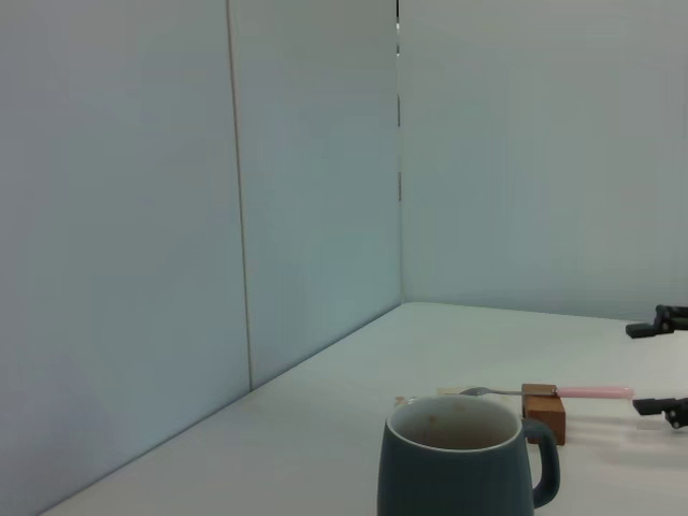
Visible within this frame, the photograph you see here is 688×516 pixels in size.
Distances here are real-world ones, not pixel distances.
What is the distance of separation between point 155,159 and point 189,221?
67 millimetres

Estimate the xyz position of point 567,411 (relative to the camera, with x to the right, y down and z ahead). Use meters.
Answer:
(0.211, 0.138, 0.606)

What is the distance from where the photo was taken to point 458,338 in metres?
0.834

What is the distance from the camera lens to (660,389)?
0.644m

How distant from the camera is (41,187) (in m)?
0.457

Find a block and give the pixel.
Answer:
(543, 414)

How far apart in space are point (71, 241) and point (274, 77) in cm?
30.0

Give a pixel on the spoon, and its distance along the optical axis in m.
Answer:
(559, 391), 0.570 m

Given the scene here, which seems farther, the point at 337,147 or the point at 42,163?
the point at 337,147

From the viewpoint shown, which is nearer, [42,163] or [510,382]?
[42,163]

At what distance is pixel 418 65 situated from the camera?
0.939 meters

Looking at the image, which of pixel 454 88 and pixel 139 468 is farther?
pixel 454 88

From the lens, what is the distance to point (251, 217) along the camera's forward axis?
0.666 metres

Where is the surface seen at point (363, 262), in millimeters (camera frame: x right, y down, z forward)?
(37, 3, 896)

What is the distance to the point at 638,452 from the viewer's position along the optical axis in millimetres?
524

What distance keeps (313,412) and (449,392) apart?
14.1 cm

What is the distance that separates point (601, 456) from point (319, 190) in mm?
420

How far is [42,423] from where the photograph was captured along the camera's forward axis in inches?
18.52

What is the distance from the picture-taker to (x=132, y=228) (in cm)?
53.1
